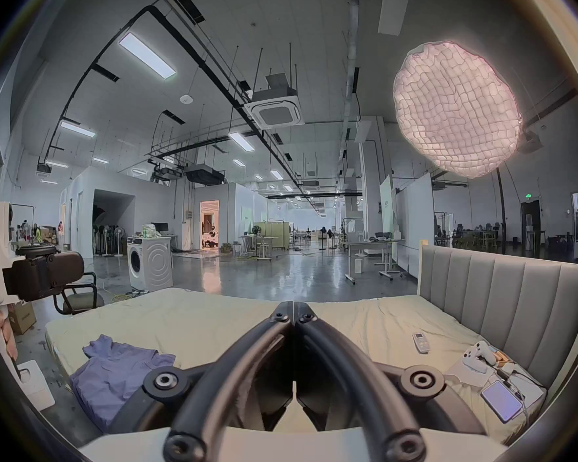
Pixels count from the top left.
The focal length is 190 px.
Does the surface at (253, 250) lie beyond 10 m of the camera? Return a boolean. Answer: false
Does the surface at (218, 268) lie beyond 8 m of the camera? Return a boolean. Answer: false
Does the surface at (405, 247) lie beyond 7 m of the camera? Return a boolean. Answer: false
